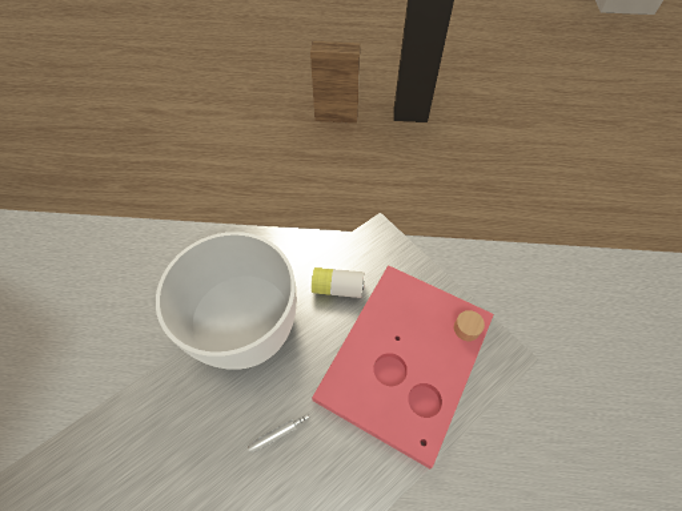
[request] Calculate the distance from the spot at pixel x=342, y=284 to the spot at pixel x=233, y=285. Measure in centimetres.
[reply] 11
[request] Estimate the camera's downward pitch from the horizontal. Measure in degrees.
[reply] 59
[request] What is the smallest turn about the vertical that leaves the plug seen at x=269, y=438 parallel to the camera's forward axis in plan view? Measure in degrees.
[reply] 62
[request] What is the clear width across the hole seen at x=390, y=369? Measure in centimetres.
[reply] 3
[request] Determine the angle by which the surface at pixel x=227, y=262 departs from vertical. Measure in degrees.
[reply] 10
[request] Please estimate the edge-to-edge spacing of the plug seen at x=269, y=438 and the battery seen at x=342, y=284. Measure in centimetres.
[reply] 11
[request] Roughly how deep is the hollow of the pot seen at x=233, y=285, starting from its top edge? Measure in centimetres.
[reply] 6
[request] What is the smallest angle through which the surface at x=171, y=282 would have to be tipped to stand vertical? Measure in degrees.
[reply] 3
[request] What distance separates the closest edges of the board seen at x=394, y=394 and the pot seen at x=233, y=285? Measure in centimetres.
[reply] 5
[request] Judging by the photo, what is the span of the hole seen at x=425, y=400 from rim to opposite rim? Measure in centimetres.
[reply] 3
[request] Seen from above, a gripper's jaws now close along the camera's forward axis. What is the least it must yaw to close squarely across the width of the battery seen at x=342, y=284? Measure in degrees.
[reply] 7
